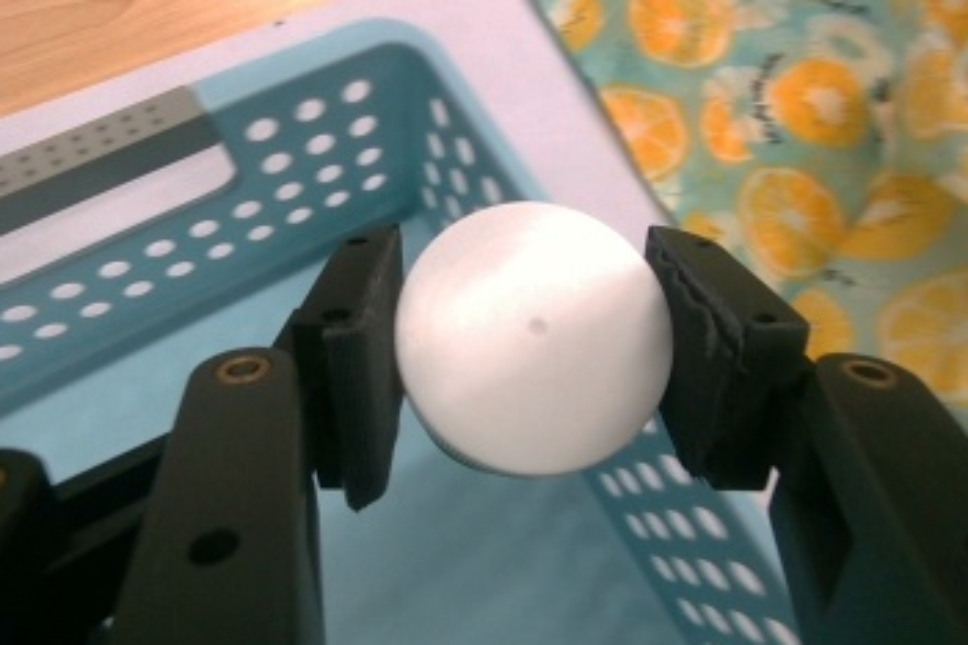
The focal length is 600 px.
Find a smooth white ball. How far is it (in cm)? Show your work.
Pixel: (533, 312)
Endpoints: (398, 339), (671, 339)
Apparent span = 671 − 398 = 273 px
Physical span ≈ 4.2 cm
Distance from the camera = focal length × physical span ÷ apparent span = 600 × 4.2 ÷ 273 = 9.2 cm
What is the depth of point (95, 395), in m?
0.209
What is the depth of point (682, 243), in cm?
10.1
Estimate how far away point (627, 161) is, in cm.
25.9
